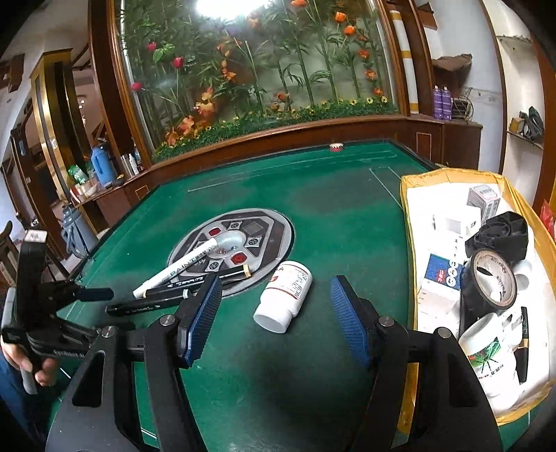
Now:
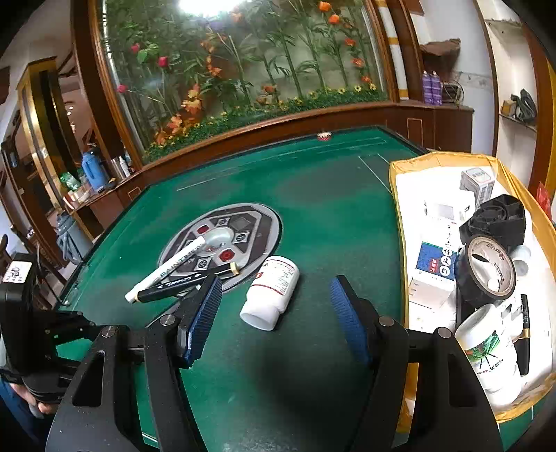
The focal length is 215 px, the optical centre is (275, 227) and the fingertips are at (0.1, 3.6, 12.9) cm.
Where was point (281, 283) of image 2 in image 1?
[296, 287]
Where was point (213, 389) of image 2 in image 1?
[222, 391]
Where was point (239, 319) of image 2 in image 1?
[251, 321]
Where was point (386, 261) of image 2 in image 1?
[395, 272]
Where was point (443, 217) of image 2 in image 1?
[451, 231]
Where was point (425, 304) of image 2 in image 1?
[431, 312]
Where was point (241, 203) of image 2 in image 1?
[253, 208]
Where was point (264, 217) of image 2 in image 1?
[277, 224]
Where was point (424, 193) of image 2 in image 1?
[433, 207]
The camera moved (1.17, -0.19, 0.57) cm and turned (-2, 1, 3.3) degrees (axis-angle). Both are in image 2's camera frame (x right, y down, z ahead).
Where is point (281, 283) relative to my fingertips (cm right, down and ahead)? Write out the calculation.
Match in image 1: (296, 287)
Lens distortion: small
With the camera's turn undone = (296, 287) rotated by (2, -1, -3.3) degrees = (295, 278)
Parallax in x = 295 - 281 = 14 px
Pixels from centre = 295 - 275 = 20 px
Depth = (focal length * move right - pixels from centre * move ahead) / parallax = (215 * 1.17 - 20 * 0.57) / 14 = (251.55 - 11.4) / 14 = 240.15 / 14 = 17.2 cm
Right of the camera = (x - centre x) * depth / focal length = (281 - 275) * 17.2 / 215 = 0.5 cm
Down from the camera = (y - centre y) * depth / focal length = (283 - 227) * 17.2 / 215 = 4.5 cm
Offset = (right, down, depth) - fingertips = (0.5, 4.5, 17.2) - (0.1, 3.6, 12.9) = (0.4, 0.9, 4.3) cm
If I closed now, would that point be between the fingertips? no
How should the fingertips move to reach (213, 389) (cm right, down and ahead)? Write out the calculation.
Match in image 1: (222, 391)
Lens distortion: too large to triangulate
Depth ≈ 13.1 cm
Right of the camera ≈ -4.9 cm
Down from the camera ≈ 13.1 cm
Offset = (right, down, depth) - fingertips = (-4.9, 13.1, 13.1) - (0.1, 3.6, 12.9) = (-5.0, 9.5, 0.2) cm
If I closed now, would that point be between the fingertips? no
